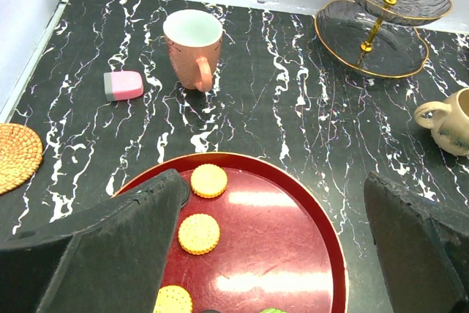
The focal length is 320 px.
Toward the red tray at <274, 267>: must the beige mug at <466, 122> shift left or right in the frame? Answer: Left.
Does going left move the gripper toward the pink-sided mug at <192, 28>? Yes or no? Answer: Yes.
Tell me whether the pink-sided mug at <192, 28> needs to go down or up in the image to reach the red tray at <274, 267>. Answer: Down.
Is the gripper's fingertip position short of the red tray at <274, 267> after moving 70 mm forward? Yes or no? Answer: No.
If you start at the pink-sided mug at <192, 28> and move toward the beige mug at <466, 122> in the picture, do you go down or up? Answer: Down.
